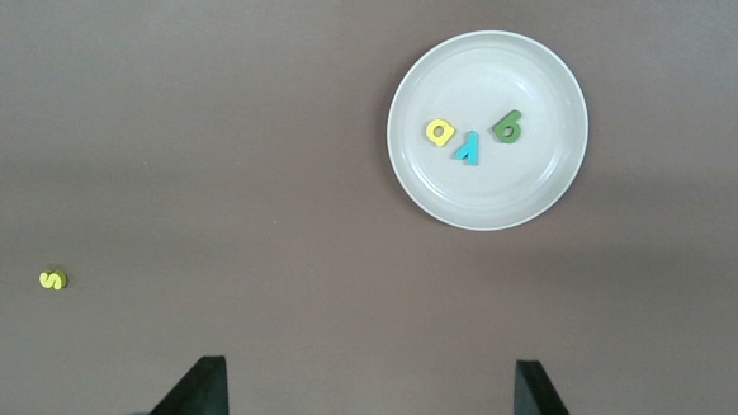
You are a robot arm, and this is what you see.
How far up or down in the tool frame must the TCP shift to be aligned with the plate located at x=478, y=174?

3.7 centimetres up

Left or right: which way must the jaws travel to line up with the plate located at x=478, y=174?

right

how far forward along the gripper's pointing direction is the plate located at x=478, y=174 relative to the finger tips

35.5 centimetres

